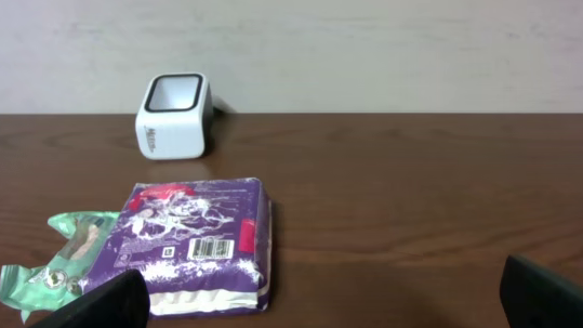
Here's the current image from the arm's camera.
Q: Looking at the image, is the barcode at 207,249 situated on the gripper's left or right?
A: left
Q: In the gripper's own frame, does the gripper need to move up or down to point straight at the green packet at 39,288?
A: down
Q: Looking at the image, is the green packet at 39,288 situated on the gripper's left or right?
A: left
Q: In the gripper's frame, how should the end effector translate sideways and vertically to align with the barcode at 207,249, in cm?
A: 8.0 left, then 8.8 down
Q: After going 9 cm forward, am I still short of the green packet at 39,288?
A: yes
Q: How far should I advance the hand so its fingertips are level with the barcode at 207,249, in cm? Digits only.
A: 13.4
